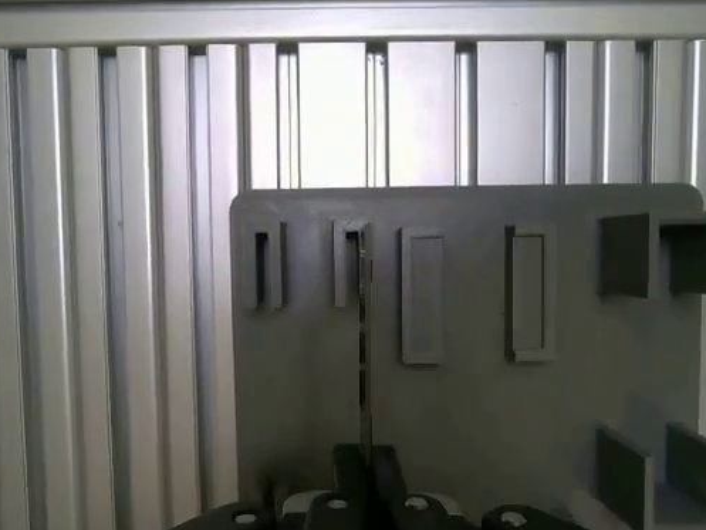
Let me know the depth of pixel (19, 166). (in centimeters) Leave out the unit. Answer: 24.5
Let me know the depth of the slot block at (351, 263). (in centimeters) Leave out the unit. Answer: 23.7
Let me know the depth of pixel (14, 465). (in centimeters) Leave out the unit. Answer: 24.2
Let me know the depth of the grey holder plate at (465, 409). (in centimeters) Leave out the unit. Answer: 24.7
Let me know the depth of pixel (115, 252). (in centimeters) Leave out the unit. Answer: 24.7
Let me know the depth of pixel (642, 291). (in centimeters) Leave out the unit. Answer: 21.7
